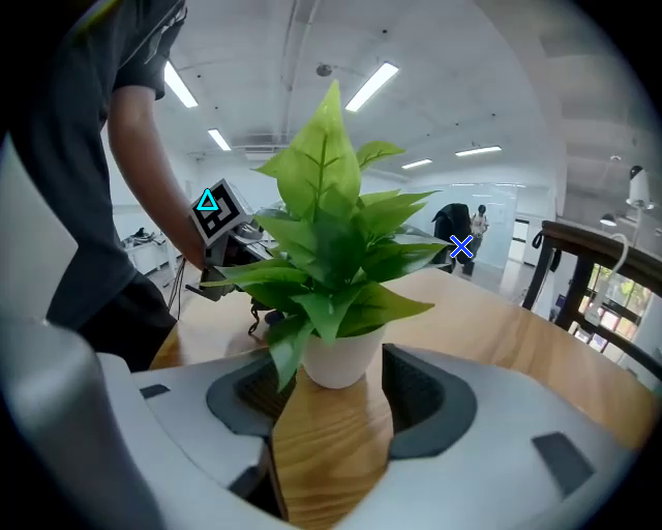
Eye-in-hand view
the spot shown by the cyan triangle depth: 0.16 m
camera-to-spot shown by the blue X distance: 1.44 m
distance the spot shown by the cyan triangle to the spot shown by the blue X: 2.03 m
